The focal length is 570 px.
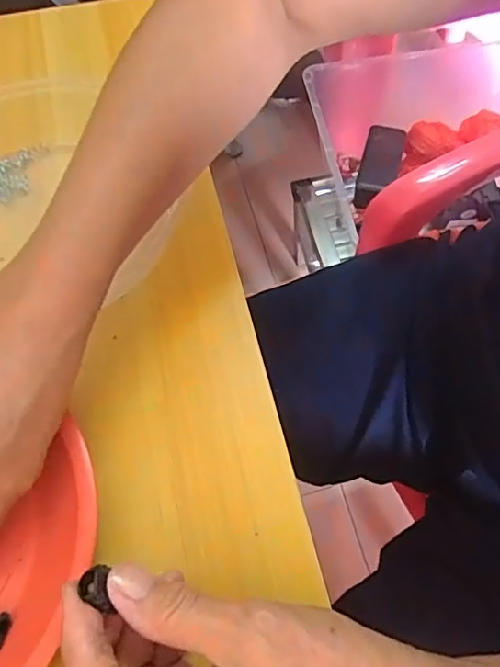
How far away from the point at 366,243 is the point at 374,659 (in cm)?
34.5

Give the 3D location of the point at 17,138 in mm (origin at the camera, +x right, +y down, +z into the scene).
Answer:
(-164, -142, 423)

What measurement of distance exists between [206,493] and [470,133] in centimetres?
62.4

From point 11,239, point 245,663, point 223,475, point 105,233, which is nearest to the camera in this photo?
point 245,663

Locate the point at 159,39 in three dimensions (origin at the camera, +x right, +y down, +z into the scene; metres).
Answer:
(-0.042, -0.144, 0.275)

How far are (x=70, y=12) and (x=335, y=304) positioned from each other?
0.355 meters

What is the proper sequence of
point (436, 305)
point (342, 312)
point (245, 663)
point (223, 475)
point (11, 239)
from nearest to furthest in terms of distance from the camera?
1. point (245, 663)
2. point (223, 475)
3. point (11, 239)
4. point (436, 305)
5. point (342, 312)

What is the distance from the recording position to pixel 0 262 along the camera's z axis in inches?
15.25

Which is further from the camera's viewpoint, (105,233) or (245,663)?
(105,233)

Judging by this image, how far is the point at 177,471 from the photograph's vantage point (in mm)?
322

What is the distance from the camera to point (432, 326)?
438mm

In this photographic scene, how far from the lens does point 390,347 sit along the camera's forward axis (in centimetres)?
45.7

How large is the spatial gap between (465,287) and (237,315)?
179 millimetres

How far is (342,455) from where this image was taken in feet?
1.559

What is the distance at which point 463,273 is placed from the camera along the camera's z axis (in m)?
0.430

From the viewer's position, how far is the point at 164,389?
34.2cm

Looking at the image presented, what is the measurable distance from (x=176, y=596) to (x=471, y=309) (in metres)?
0.289

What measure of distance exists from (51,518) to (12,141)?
10.71 inches

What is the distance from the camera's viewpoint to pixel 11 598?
11.59 inches

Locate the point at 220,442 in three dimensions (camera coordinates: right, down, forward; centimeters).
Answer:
(-1.5, 6.1, 33.3)

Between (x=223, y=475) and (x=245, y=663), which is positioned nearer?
(x=245, y=663)

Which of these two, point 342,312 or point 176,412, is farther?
point 342,312

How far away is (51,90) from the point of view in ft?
1.329
